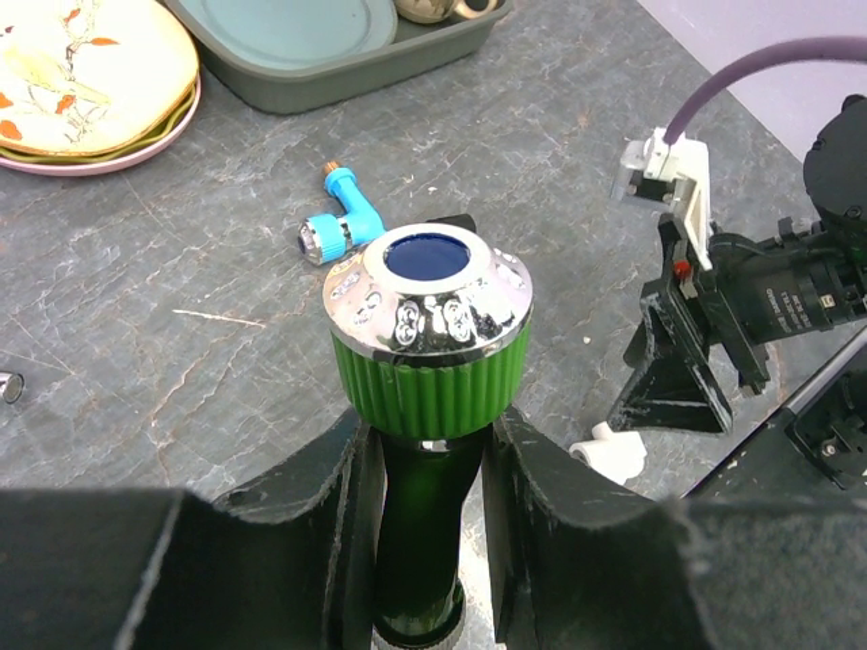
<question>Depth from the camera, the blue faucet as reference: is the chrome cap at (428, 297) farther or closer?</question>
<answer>closer</answer>
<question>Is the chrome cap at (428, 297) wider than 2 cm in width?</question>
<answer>yes</answer>
